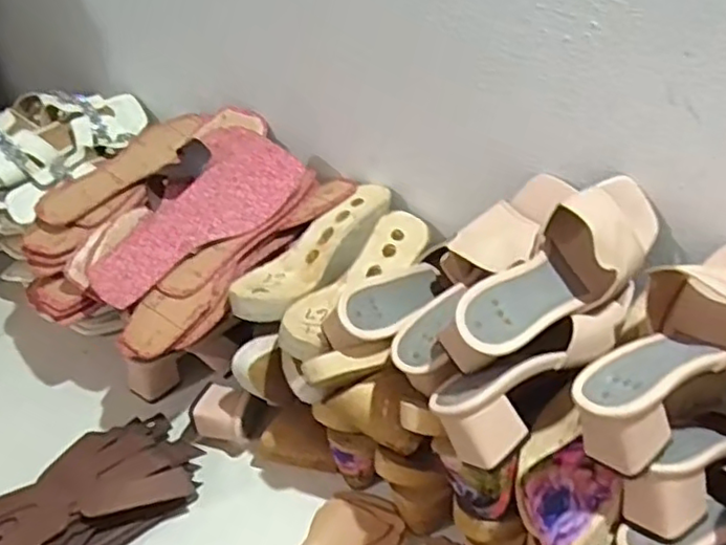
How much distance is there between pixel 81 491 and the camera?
67.2 centimetres

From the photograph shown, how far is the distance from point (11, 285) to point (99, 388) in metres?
0.215

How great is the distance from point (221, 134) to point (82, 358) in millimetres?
346

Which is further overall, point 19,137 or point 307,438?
point 19,137

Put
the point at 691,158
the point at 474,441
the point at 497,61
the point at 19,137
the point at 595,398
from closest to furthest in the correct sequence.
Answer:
the point at 595,398 < the point at 474,441 < the point at 691,158 < the point at 497,61 < the point at 19,137

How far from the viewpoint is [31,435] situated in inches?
30.94

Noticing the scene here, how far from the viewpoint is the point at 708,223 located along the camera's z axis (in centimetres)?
57.2

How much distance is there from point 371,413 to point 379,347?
71 mm

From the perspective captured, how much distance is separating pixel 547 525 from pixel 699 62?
378mm

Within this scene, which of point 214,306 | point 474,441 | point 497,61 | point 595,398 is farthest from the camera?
point 214,306

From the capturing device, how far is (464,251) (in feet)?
1.958

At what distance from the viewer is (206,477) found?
0.750 m

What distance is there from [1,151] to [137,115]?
0.199 metres

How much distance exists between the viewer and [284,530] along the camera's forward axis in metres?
0.714

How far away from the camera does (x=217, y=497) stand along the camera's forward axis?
738 mm

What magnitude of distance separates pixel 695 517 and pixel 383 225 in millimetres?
418

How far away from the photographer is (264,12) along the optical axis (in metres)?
0.779

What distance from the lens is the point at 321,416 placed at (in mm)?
686

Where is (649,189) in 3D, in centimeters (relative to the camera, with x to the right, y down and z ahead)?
(25.6, -7.5, 59.3)

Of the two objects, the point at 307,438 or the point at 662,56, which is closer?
the point at 662,56

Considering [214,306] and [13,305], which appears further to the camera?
[13,305]

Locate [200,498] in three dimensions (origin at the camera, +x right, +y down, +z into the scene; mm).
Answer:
(-175, 243, 734)

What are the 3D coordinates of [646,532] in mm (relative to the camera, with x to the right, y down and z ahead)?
(206, 189, 480)
